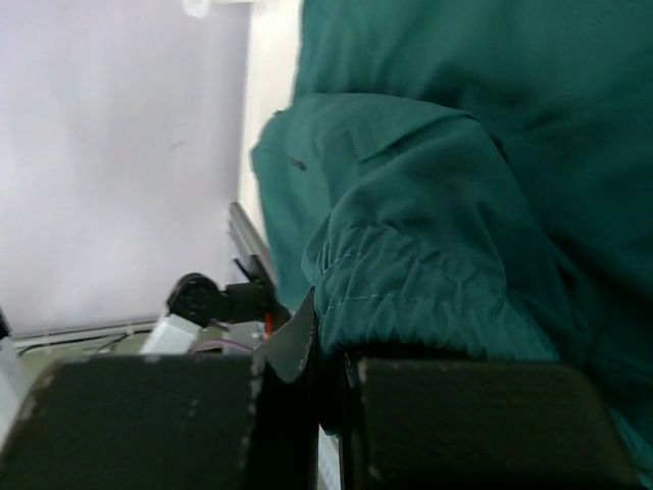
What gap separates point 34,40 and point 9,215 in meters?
0.310

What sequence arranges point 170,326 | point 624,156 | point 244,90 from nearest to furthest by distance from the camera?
1. point 624,156
2. point 170,326
3. point 244,90

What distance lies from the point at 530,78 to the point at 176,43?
0.677 metres

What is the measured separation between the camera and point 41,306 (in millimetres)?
801

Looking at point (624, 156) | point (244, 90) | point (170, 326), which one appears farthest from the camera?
point (244, 90)

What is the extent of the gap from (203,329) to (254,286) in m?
0.101

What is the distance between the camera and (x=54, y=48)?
2.064ft

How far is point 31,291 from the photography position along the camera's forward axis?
30.65 inches

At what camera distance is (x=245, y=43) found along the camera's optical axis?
743 millimetres

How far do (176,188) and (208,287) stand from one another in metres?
0.330

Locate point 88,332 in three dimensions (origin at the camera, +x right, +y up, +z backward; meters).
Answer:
(-0.512, -0.189, -0.829)

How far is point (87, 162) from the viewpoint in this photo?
722mm

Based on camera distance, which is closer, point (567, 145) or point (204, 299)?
point (567, 145)

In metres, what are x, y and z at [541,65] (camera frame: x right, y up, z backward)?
(0.116, 0.096, -0.205)

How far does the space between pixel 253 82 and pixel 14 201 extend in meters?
0.486

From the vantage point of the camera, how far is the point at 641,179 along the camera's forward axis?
170mm

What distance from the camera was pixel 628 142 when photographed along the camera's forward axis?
0.576 feet

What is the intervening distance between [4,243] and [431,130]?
2.769 feet

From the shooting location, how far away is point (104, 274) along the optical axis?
2.716ft

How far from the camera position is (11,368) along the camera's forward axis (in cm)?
48.4

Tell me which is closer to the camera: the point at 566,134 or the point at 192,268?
the point at 566,134

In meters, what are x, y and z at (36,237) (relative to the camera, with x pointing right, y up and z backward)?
(-0.557, 0.014, -0.739)
